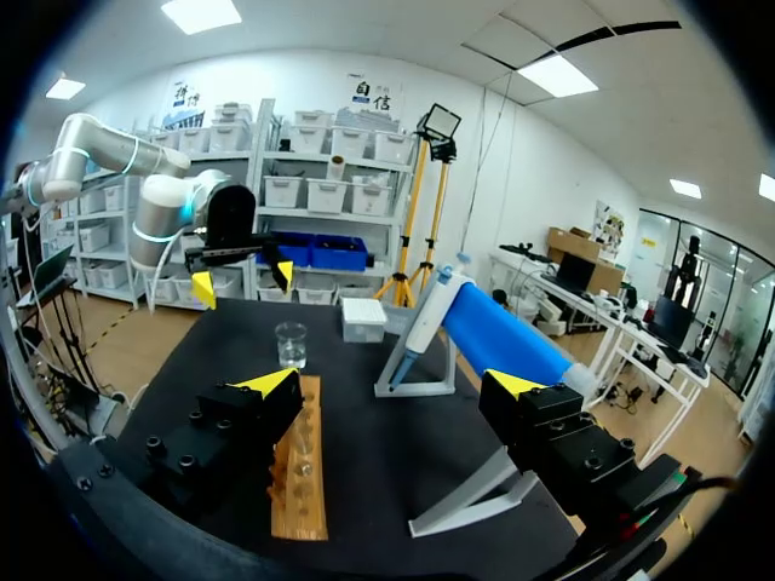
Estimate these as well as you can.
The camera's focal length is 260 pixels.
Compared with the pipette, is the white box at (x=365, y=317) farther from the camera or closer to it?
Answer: farther
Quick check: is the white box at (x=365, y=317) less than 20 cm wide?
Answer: Yes.
